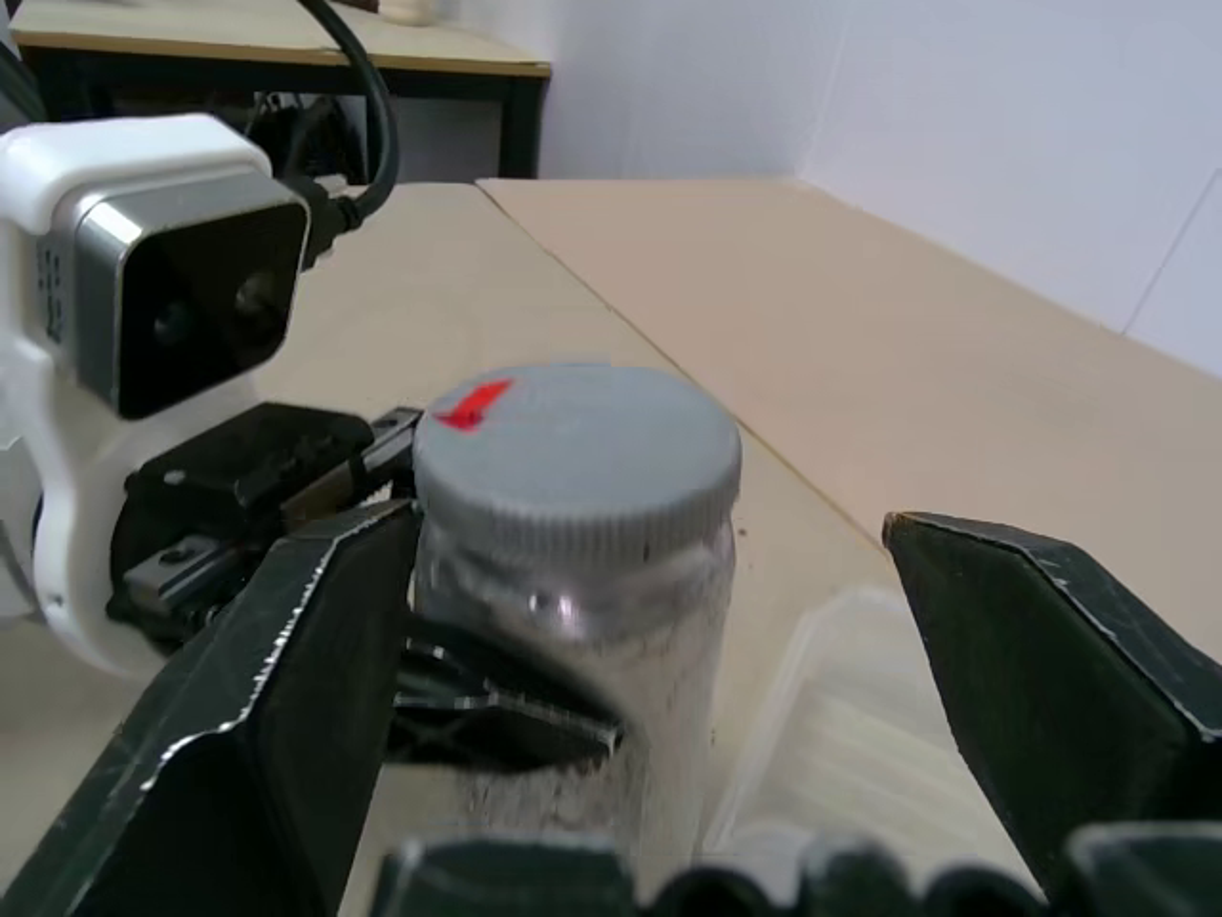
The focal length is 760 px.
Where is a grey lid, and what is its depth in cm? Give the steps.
Position in the image: (592, 467)
Opposite edges: (417, 467), (739, 467)
Apparent size = 739 - 417 = 322 px
Actual size ≈ 4.6 cm
Distance = focal length * actual size / apparent size = 760 * 4.6 / 322 = 10.9 cm
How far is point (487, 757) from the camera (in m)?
0.116
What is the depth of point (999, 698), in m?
0.077
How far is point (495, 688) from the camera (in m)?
0.108
